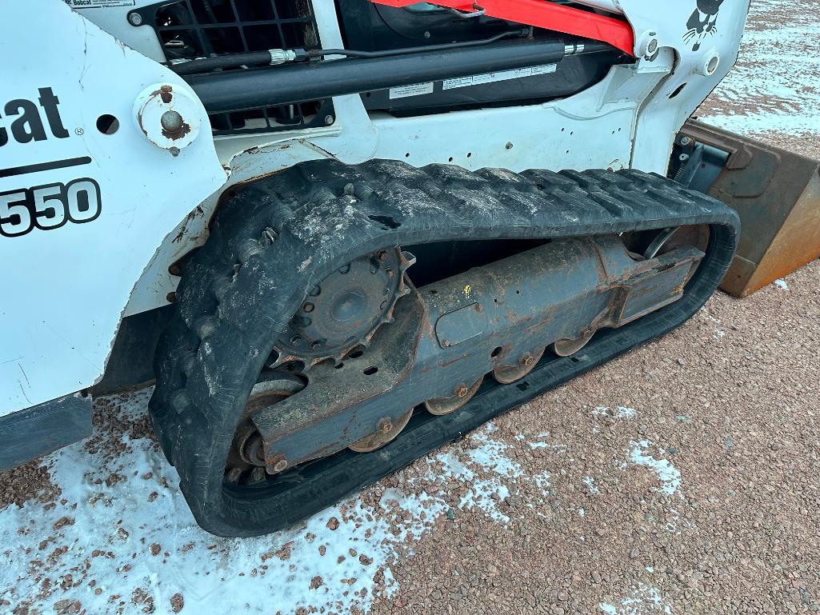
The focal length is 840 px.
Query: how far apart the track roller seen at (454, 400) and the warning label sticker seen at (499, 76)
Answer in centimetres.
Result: Roughly 97.1 centimetres
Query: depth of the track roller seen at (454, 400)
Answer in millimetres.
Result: Roughly 2596 millimetres
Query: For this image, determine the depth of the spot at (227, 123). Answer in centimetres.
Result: Roughly 203.2 centimetres
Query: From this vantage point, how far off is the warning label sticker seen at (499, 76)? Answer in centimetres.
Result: Roughly 240.5 centimetres
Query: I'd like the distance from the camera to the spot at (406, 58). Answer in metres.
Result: Roughly 2.138 metres
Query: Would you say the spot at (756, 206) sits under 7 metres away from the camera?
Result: Yes
